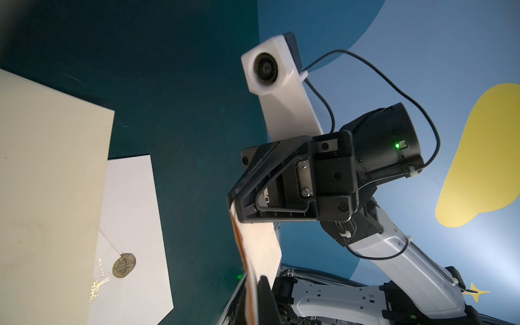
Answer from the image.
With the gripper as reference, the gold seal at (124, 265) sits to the left.
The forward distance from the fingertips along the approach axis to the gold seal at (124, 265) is 79 mm.
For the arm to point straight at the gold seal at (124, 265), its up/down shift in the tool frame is 91 mm down.
